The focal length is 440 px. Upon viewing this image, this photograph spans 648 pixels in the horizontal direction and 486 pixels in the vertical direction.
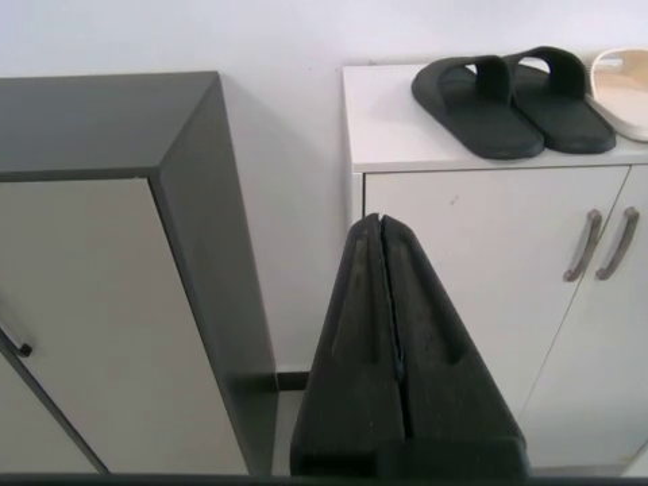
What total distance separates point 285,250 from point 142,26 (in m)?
0.434

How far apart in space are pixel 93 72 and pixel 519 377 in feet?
2.460

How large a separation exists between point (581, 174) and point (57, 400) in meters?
0.750

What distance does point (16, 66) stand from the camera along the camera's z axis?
0.643m

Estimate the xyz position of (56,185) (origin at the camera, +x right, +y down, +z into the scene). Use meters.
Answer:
(-0.249, -0.053, 0.419)

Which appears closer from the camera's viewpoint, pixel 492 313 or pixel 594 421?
pixel 492 313

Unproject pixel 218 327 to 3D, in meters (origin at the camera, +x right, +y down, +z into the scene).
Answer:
(-0.142, 0.114, 0.597)

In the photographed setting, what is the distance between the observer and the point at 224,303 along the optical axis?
0.631 meters

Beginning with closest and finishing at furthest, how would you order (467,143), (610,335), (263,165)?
(467,143) < (610,335) < (263,165)

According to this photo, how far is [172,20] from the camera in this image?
0.605 metres

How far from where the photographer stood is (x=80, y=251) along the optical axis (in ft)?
1.541

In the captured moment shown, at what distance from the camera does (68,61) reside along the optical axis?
0.638 meters

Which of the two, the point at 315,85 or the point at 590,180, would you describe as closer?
the point at 590,180

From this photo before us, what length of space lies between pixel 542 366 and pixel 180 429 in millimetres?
560

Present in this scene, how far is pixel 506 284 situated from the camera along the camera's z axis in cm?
49.4

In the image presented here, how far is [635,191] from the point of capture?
418mm

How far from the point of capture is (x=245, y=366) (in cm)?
75.0

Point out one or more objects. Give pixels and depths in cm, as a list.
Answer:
- black slippers (512, 103): 46.2 cm
